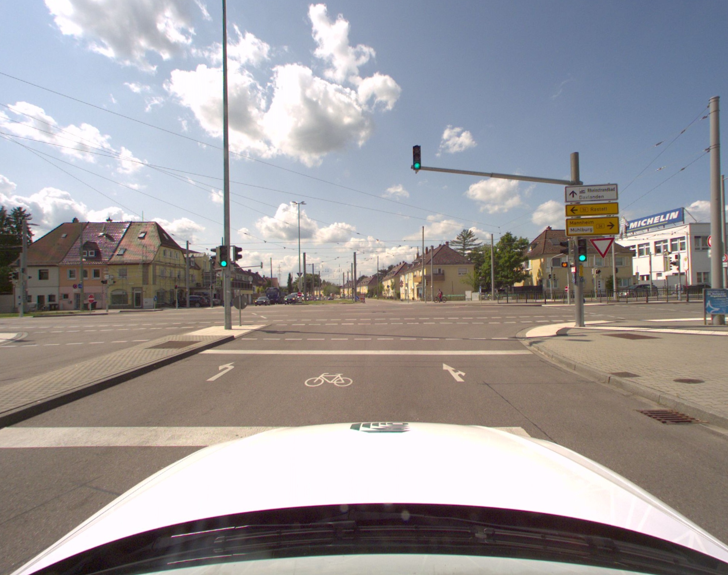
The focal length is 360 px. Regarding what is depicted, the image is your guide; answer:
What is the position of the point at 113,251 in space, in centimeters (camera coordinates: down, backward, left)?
(-499, -5073, 3486)

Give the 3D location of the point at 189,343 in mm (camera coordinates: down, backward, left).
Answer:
(1489, -9666, 4639)

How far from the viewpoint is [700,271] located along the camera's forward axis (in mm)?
48941

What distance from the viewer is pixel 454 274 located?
62.9m

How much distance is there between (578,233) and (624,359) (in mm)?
7113

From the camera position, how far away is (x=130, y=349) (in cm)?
857

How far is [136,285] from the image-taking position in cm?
4923

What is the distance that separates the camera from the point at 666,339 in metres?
8.96

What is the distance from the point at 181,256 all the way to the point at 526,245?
52114 mm

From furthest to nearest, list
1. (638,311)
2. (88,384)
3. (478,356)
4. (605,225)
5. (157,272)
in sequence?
(157,272)
(638,311)
(605,225)
(478,356)
(88,384)

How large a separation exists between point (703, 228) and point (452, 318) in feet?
181

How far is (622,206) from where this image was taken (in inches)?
482

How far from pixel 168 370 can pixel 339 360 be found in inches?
130

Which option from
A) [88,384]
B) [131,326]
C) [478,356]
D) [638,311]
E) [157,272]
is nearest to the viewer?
[88,384]

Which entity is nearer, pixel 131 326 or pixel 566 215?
pixel 566 215

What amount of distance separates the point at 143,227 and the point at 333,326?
51.5 meters

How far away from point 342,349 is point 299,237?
42498 millimetres

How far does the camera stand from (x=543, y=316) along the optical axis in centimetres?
1693

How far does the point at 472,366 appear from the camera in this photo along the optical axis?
7201 mm

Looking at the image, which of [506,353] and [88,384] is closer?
[88,384]

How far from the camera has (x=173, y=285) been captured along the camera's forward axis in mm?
54917

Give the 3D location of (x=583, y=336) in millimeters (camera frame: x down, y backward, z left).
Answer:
(1398, -10185, -6448)
